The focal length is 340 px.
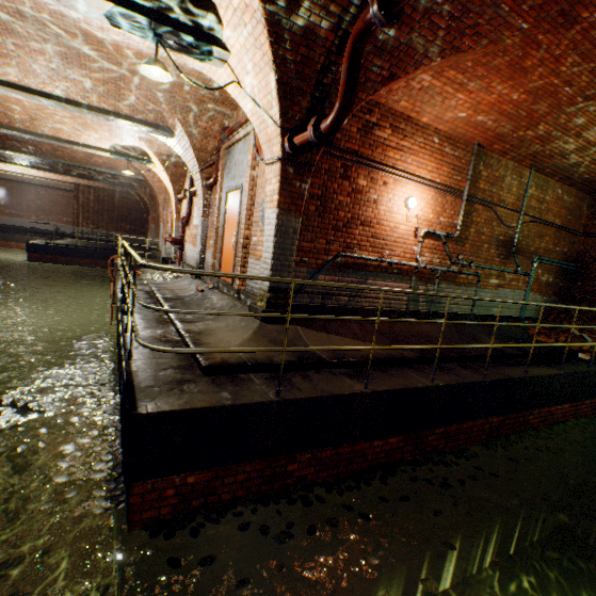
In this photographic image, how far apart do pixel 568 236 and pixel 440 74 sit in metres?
7.57

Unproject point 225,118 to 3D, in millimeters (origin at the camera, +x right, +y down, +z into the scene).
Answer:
(-1788, -4417, 8687)

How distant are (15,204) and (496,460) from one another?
40099 millimetres

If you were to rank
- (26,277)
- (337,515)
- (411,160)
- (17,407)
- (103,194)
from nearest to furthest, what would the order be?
(337,515) → (411,160) → (17,407) → (103,194) → (26,277)

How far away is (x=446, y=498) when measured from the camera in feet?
18.7

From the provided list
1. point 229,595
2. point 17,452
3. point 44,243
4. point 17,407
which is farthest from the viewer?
point 44,243

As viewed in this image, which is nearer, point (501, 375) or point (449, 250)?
point (501, 375)

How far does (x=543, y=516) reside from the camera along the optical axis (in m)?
7.72

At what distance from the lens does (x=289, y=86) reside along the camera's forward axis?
487 centimetres

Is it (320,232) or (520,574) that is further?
(520,574)

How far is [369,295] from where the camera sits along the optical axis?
7012 millimetres

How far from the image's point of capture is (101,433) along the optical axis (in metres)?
10.2

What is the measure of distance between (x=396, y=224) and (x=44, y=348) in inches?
797

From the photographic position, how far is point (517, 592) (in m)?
6.70

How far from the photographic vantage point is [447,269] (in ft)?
25.7

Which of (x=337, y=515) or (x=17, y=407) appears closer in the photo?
(x=337, y=515)

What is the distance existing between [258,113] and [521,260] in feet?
25.9

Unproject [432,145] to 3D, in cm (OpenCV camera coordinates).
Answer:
(274, -309, 708)

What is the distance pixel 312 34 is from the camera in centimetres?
444

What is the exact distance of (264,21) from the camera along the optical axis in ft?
13.9

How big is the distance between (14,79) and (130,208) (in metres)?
20.3

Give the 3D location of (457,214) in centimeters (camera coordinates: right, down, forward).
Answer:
(363, -187, 780)

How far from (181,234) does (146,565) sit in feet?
38.5
